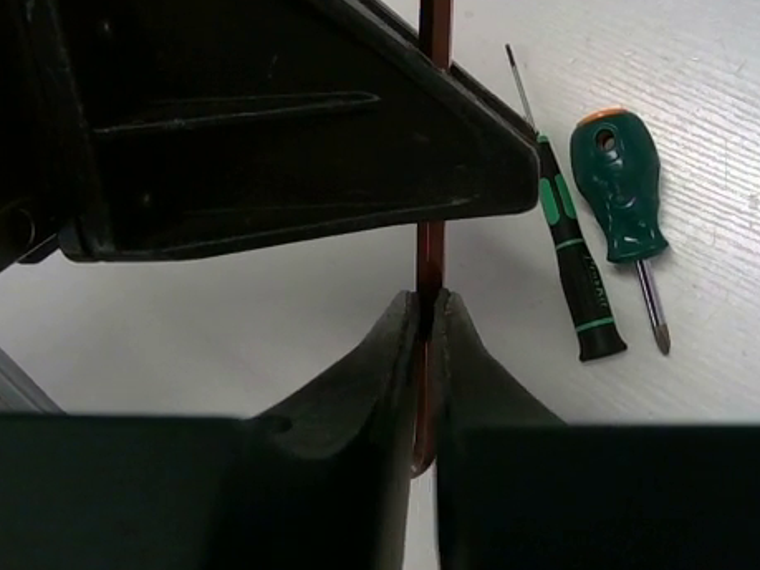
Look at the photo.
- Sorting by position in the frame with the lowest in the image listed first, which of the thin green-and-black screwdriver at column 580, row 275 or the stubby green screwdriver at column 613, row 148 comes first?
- The thin green-and-black screwdriver
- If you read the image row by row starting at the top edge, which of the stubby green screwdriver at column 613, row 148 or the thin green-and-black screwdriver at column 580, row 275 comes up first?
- The stubby green screwdriver
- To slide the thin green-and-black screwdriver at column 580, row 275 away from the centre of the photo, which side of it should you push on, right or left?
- Left
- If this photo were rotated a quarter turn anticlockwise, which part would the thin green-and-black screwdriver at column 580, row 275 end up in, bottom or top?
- Top
